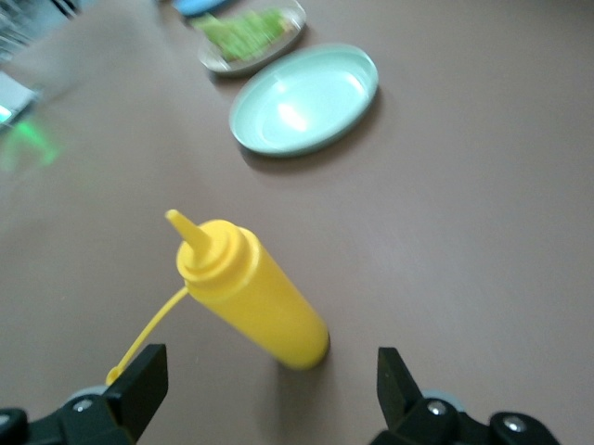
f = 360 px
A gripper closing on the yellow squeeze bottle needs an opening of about 43 millimetres.
